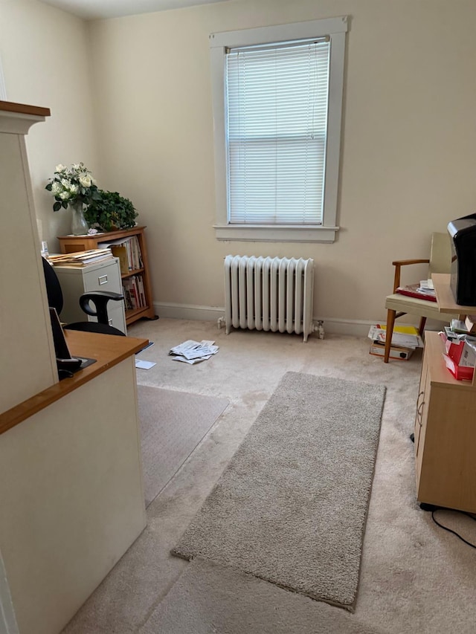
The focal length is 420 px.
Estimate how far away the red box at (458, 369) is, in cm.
157.1
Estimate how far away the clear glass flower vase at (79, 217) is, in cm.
336.3
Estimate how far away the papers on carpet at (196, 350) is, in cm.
331.6
